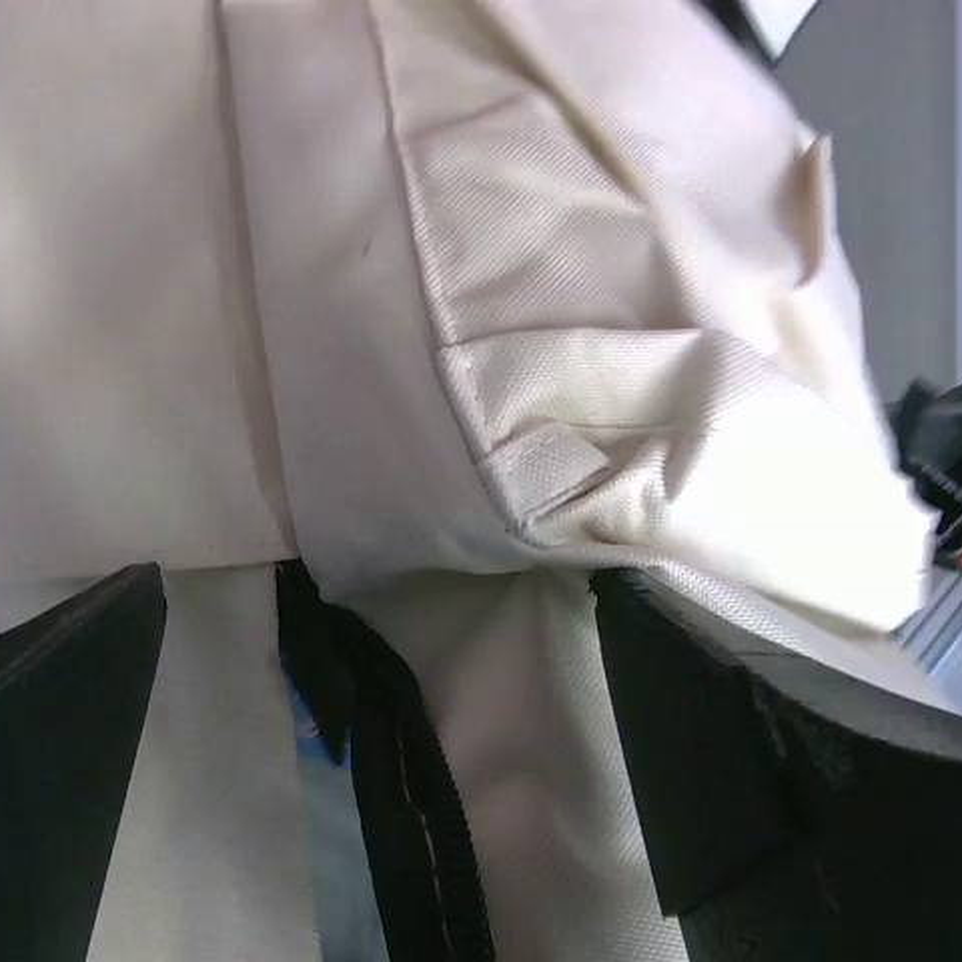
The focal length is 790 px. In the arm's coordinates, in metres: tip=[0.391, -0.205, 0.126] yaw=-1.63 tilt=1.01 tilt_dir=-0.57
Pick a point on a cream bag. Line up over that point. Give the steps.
Cream bag: at (455, 301)
Spot straight below the gripper: (342, 575)
Offset right in the image ≈ 0.013 m
Offset up in the image ≈ 0.053 m
Image right, in the arm's axes = (cos(yaw), sin(yaw)) = (cos(-1.63), sin(-1.63)) = (-0.059, -0.998)
Image up, in the arm's axes = (-sin(yaw), cos(yaw)) = (0.998, -0.059)
Move = offset right * image right + offset up * image up = 0.013 * (-0.059, -0.998) + 0.053 * (0.998, -0.059) = (0.052, -0.016) m
Goal = tip + move = (0.391, -0.205) + (0.052, -0.016) = (0.443, -0.221) m
Length of the move = sqrt(0.052^2 + (-0.016)^2) = 0.054 m
Lined up before the move (within 0.02 m)? 0.054 >= 0.02, so no
